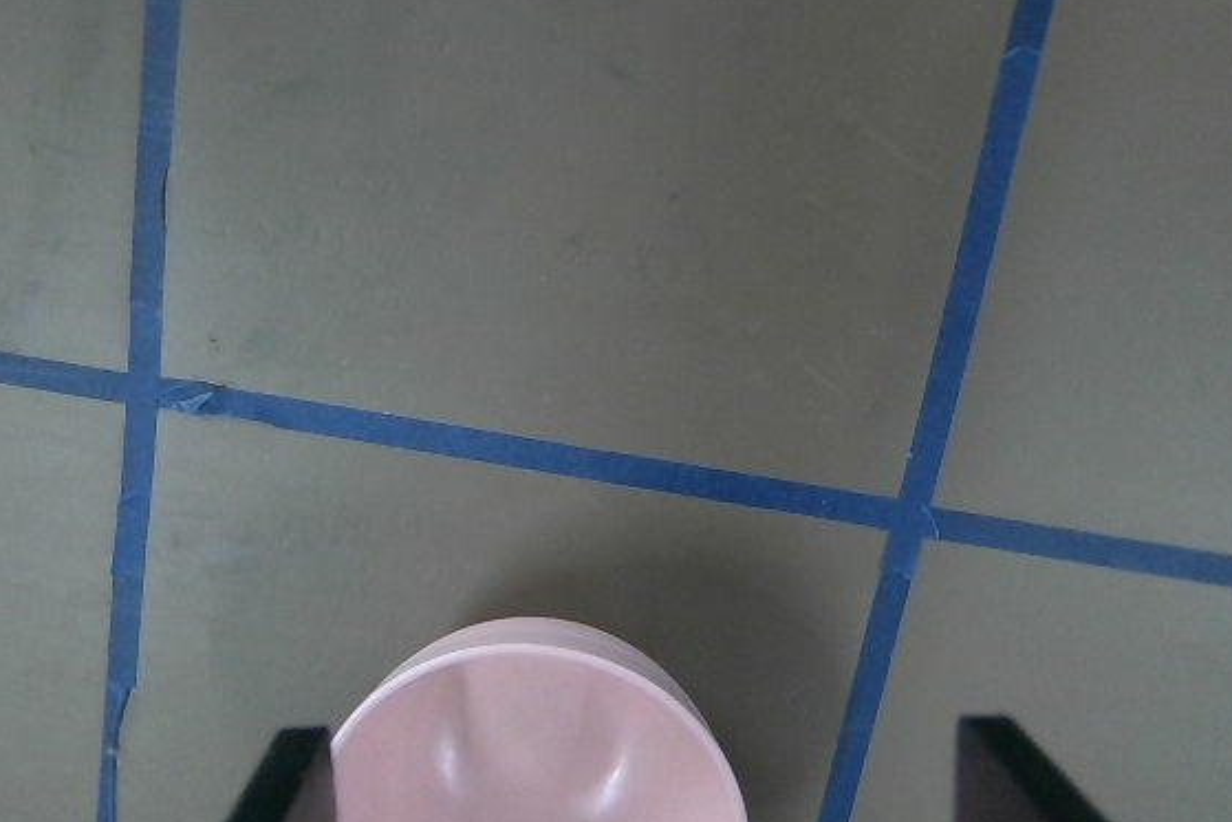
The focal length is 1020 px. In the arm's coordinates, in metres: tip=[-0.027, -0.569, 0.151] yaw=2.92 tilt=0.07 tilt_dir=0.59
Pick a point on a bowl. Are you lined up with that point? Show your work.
Bowl: at (536, 772)
Where the gripper would land: (630, 490)
Gap right in the image: about -0.031 m
Gap up in the image: about -0.094 m
Image right, in the arm's axes = (cos(yaw), sin(yaw)) = (cos(2.92), sin(2.92)) = (-0.976, 0.220)
Image up, in the arm's axes = (-sin(yaw), cos(yaw)) = (-0.220, -0.976)
Move = gap right * image right + gap up * image up = -0.031 * (-0.976, 0.220) + (-0.094) * (-0.220, -0.976) = (0.051, 0.085) m
Goal = tip + move = (-0.027, -0.569) + (0.051, 0.085) = (0.024, -0.484) m
Length of the move = sqrt(0.051^2 + 0.085^2) = 0.099 m
Lined up (within 0.02 m)? 0.099 >= 0.02, so no
